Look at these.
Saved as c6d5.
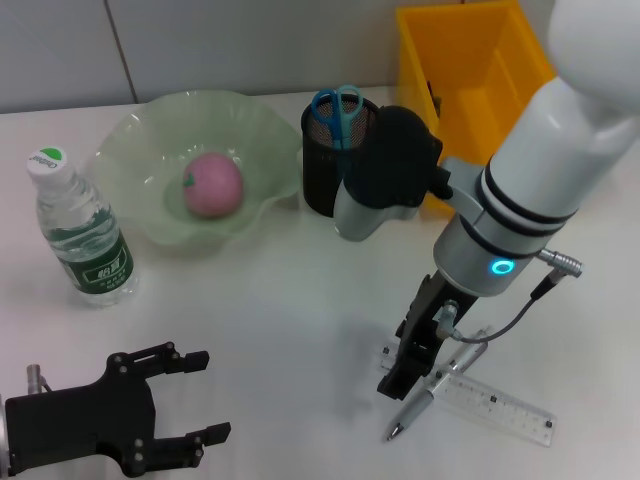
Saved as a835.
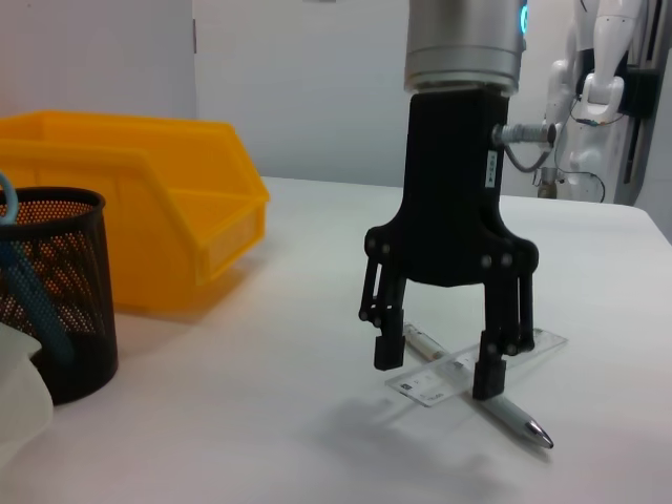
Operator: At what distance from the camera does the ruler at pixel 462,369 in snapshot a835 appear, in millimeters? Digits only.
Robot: 373
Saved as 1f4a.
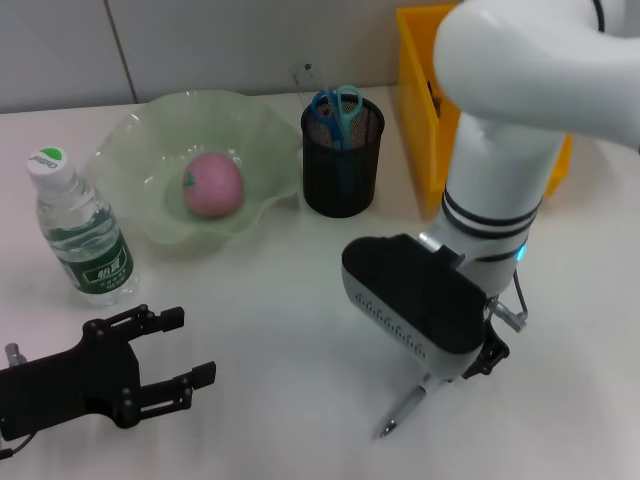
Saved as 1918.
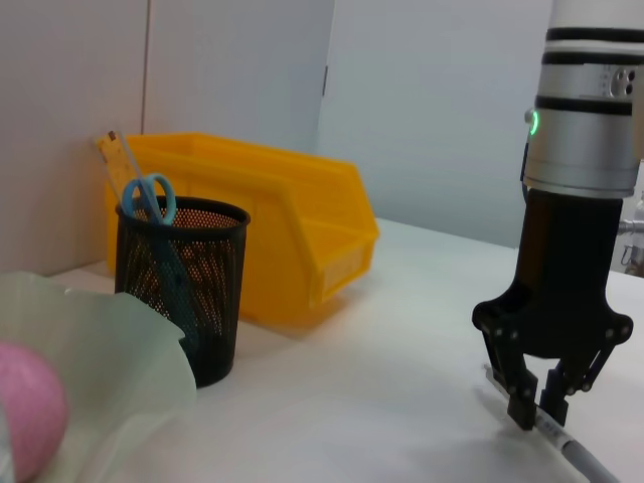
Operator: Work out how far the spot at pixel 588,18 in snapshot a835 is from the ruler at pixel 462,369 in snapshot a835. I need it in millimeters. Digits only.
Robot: 1835
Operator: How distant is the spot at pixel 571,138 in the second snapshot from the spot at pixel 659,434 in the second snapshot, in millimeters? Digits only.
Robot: 1706
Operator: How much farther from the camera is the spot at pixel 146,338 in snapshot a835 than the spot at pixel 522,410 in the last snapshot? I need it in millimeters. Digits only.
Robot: 60
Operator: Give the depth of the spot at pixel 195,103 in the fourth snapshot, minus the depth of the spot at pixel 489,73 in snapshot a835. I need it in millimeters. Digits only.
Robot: 388
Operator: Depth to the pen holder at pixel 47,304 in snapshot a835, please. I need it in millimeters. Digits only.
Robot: 335
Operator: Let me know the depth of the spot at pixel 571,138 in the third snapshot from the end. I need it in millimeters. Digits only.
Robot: 1898
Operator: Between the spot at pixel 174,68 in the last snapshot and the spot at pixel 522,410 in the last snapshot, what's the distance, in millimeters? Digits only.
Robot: 448
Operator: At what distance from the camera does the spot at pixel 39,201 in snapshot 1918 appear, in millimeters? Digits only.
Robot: 498
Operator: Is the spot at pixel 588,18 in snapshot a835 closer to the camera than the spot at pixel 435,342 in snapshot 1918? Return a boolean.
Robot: False
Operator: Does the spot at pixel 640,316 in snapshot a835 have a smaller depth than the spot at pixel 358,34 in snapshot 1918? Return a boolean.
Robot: True
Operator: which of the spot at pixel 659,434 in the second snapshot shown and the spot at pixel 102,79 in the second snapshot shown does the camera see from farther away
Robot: spot at pixel 102,79 in the second snapshot shown
